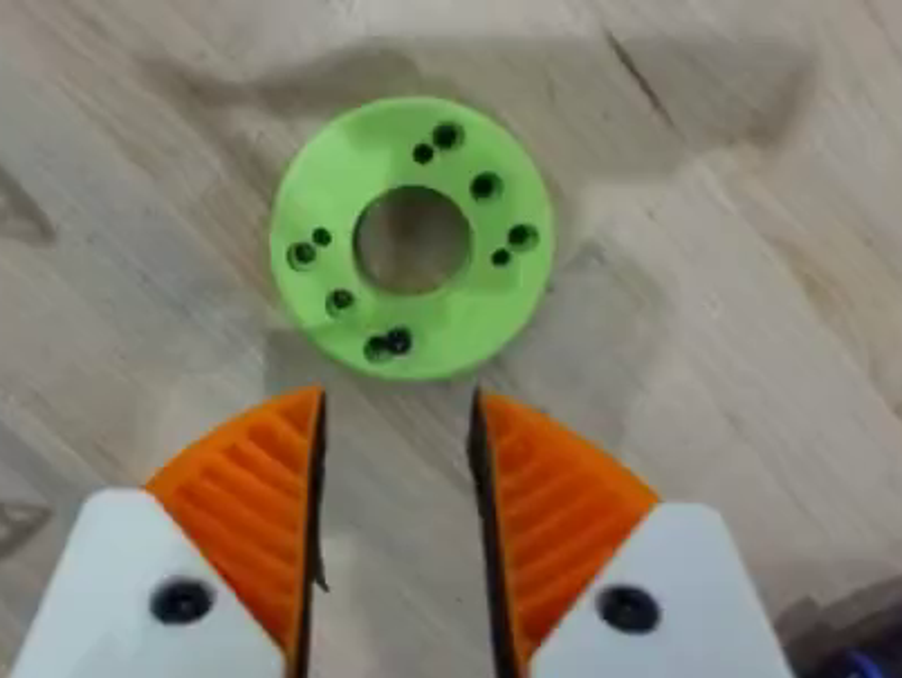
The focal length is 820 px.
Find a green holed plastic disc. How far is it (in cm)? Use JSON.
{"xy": [407, 142], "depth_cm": 24.3}
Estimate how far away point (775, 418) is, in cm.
29.5
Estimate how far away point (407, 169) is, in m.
0.25
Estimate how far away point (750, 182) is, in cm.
26.8
